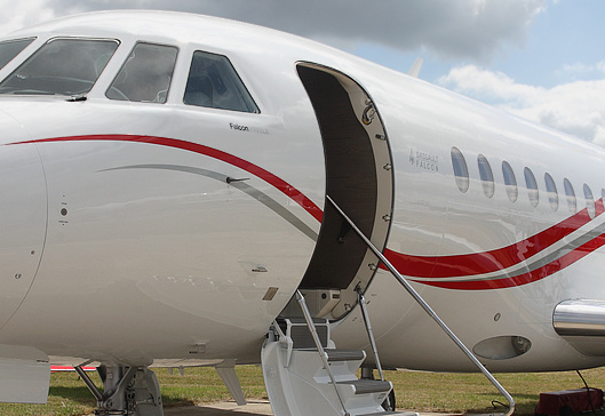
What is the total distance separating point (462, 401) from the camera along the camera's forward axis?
19328mm

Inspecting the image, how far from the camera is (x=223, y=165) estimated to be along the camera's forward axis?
6381 mm

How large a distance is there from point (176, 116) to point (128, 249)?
38.3 inches

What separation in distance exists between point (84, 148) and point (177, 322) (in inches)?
55.5

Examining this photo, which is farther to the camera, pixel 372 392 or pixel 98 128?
pixel 372 392

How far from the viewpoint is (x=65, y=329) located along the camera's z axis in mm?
5775

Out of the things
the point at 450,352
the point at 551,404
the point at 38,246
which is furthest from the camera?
the point at 551,404

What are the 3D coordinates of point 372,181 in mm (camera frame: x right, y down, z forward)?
(579, -220, 8119)

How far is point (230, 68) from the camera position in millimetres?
6860

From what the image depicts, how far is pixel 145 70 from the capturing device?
21.0 ft

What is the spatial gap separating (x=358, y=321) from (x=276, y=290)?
54.4 inches

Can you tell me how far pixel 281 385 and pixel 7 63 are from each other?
2888mm

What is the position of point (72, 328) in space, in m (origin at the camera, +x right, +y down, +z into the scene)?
(-1.39, 0.73, 5.80)

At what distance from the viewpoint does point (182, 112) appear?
20.5ft

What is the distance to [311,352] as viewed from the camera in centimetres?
709

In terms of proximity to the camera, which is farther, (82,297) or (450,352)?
(450,352)

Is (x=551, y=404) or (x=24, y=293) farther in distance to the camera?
(x=551, y=404)

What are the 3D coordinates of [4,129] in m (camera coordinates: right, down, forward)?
(-1.67, -0.44, 5.42)

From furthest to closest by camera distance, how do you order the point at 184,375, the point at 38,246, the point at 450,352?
the point at 184,375
the point at 450,352
the point at 38,246

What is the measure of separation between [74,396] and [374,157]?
450 inches

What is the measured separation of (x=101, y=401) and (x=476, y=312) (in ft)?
13.2

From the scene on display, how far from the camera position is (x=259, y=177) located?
662cm

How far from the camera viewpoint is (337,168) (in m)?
8.35
